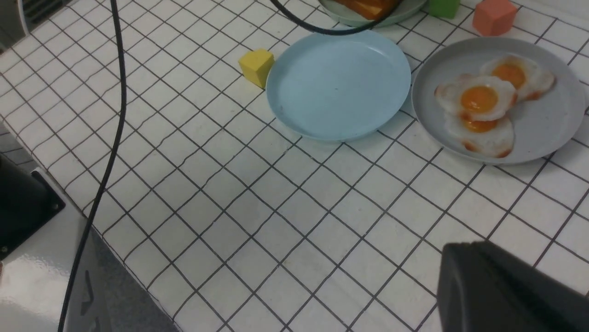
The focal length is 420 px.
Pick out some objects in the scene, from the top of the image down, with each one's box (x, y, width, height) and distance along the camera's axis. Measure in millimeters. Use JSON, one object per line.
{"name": "light blue plate", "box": [266, 31, 145, 110], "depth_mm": 560}
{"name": "gray plate", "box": [411, 37, 174, 127], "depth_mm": 475}
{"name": "yellow block", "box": [238, 49, 36, 40], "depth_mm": 555}
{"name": "fried egg", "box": [480, 55, 75, 46], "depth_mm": 500}
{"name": "fried egg", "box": [434, 74, 84, 47], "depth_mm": 496}
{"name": "fried egg", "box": [445, 113, 69, 45], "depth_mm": 472}

